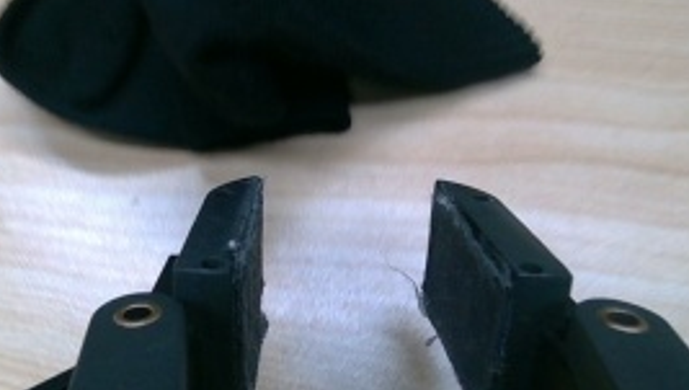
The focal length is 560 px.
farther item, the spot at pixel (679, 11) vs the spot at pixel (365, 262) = The spot at pixel (679, 11).
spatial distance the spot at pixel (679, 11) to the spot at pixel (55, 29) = 7.1 in.
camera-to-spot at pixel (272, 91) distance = 5.4 in.
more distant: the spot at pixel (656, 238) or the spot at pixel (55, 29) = The spot at pixel (55, 29).
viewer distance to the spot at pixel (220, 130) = 5.4 in.
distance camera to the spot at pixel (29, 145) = 5.3 in.
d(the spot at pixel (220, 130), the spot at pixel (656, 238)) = 4.1 in.
